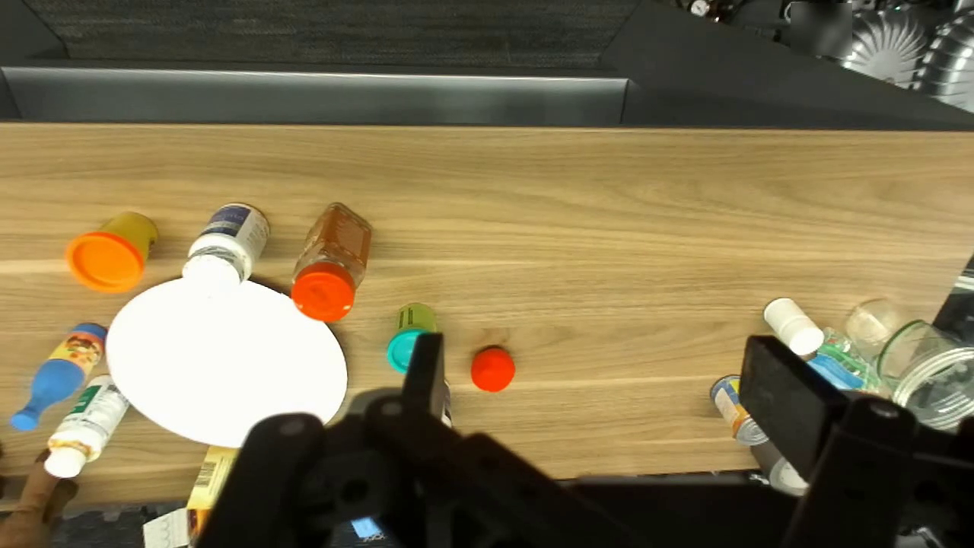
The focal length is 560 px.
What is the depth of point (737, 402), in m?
0.614
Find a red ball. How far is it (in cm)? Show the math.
Position in the image: (493, 370)
Opposite edges: (493, 345), (493, 392)
Span in the image = 392 - 345 = 47 px
Physical span ~ 4.7 cm
Distance from the camera = focal length * physical span / span in the image = 560 * 4.7 / 47 = 56.0 cm
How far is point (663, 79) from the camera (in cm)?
111.6
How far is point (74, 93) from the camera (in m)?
1.215
